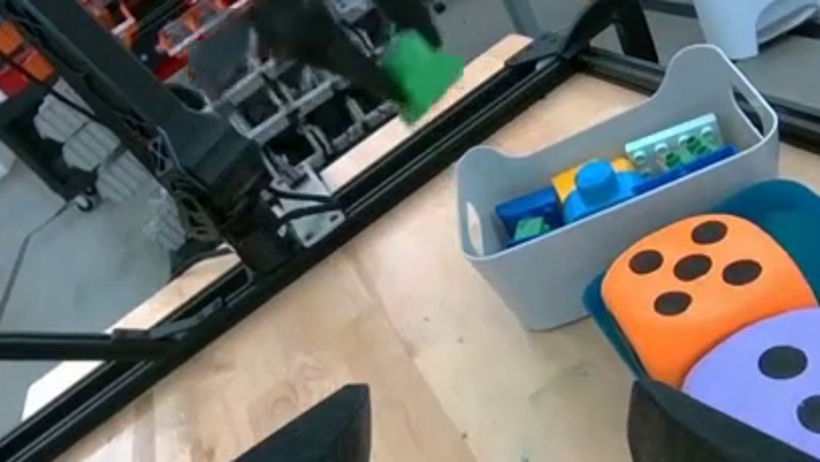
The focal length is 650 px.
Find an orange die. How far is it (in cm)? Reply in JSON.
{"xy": [707, 278], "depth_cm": 29.9}
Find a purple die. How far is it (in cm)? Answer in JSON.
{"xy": [810, 375], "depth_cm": 24.5}
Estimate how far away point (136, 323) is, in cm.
75.2
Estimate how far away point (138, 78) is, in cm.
55.0
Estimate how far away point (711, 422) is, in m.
0.087
